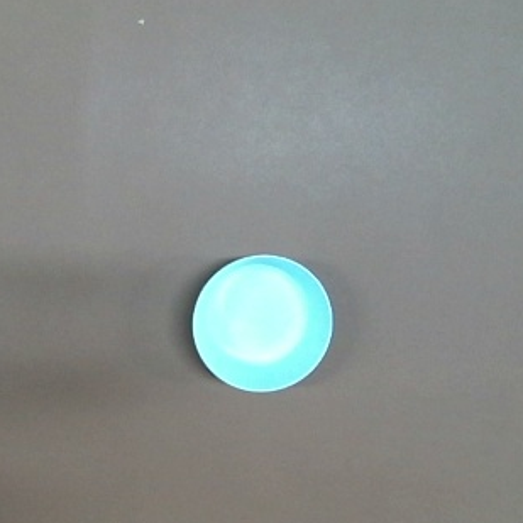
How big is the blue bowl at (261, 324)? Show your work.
Actual span ≈ 12.2 cm
Opposite edges: (192, 324), (332, 324)
Apparent span = 332 - 192 = 140 px
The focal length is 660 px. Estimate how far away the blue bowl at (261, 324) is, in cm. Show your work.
Distance = focal length · actual span / apparent span = 660 · 12.2 / 140 = 57.5 cm
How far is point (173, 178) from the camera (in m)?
0.57
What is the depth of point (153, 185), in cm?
57.4
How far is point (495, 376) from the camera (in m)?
0.60
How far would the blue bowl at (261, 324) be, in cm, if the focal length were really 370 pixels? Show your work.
Distance = focal length · actual span / apparent span = 370 · 12.2 / 140 = 32.2 cm
